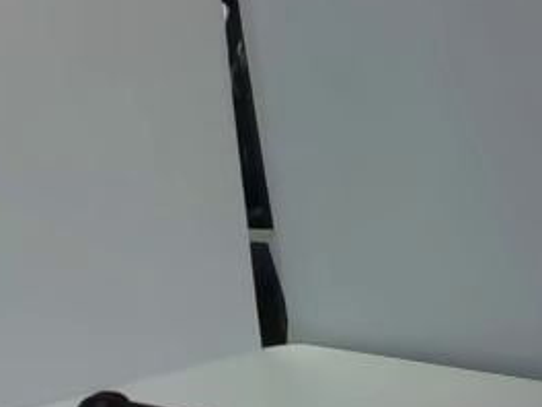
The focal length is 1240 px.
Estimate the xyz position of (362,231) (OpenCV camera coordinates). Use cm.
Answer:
(6.7, 2.1, 92.2)

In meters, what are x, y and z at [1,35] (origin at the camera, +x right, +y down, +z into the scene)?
(-0.191, -0.119, 0.878)

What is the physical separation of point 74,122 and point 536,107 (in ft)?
1.10

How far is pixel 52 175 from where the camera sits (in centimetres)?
90.3

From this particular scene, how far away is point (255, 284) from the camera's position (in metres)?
1.04

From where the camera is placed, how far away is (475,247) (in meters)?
0.83

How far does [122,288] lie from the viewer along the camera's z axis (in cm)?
93.7

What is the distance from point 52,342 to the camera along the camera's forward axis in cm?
90.7

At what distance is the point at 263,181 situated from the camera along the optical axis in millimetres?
1014

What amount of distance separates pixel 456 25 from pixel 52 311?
13.80 inches

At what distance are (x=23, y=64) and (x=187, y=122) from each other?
0.14 metres

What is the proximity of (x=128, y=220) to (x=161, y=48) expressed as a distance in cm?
13.3

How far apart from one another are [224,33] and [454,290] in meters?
0.28

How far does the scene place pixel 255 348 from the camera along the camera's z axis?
39.62 inches

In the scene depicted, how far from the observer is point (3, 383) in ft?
2.91

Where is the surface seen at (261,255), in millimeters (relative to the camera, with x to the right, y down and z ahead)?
(-7, 43, 1034)

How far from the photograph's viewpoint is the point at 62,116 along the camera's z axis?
2.971 feet

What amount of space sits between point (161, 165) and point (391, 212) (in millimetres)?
183
